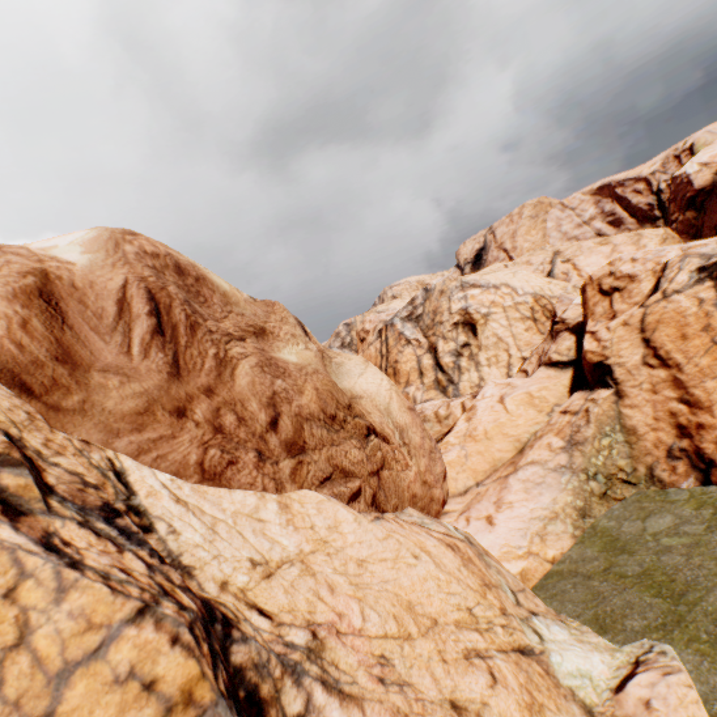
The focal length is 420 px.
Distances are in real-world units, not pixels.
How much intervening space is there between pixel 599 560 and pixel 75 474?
532 inches

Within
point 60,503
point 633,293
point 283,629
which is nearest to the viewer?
point 60,503

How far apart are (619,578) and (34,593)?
12.7 m

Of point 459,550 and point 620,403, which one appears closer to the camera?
point 459,550

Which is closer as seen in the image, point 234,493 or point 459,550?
point 234,493

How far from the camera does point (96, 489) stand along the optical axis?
6.51 meters

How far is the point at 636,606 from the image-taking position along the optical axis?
9.68m

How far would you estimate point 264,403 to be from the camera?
10797 mm

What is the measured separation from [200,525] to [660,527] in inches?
508

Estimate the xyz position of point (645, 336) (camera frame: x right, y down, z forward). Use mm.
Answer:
(10924, -811, 15807)

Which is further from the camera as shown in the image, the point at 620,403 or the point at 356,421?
the point at 620,403

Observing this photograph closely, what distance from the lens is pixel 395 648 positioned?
280 inches

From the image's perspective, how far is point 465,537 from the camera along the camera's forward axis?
1257cm

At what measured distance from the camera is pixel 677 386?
1452 cm

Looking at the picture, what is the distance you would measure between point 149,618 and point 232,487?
5.04m

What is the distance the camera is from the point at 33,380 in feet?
25.2

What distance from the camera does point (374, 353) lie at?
41.6 meters

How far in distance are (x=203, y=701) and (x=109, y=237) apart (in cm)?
1001

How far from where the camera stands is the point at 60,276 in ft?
28.9

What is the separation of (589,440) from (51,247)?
17.6m

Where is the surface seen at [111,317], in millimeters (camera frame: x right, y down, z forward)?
(-5347, -889, 9140)

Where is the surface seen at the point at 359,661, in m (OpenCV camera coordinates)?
(0.01, 4.83, 6.67)

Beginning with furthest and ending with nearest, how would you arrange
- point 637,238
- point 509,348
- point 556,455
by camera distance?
point 637,238 → point 509,348 → point 556,455
